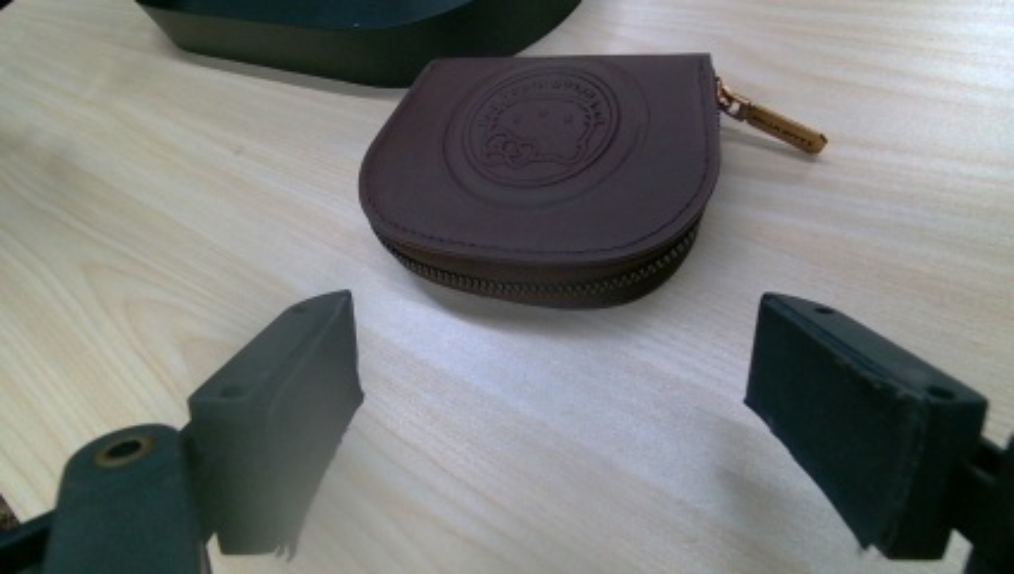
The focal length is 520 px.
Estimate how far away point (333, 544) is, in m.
0.137
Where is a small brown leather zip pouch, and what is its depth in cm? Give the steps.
Location: (539, 173)
Opposite edges: (359, 181), (713, 181)
Size in the image = 713 - 359 = 354 px
Actual size ≈ 10.4 cm
Depth = focal length · actual size / size in the image = 520 · 10.4 / 354 = 15.3 cm
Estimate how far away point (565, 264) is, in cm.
13.3
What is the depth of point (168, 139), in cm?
26.1
